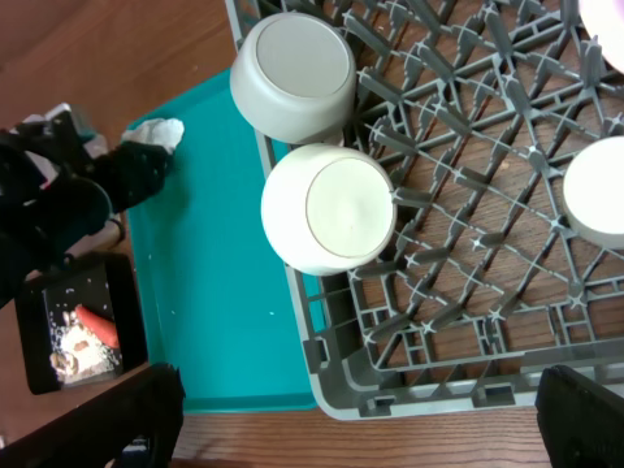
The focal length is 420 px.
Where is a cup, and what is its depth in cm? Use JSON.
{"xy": [619, 190], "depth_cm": 24.2}
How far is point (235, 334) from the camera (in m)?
0.529
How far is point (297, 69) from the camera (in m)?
0.355
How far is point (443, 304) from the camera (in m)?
0.399
